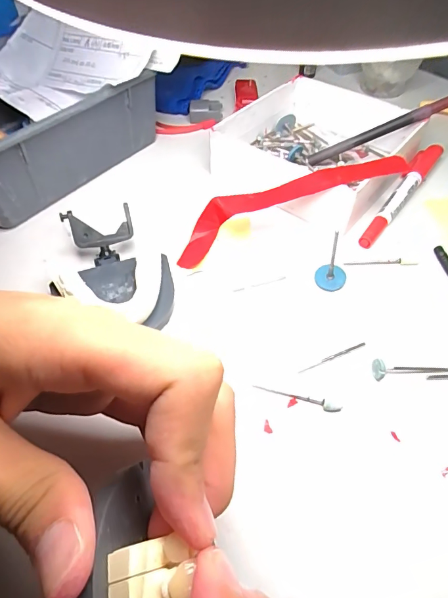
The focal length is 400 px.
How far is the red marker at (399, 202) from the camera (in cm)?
30.4
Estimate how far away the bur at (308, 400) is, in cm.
20.4
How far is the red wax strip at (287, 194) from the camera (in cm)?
26.5
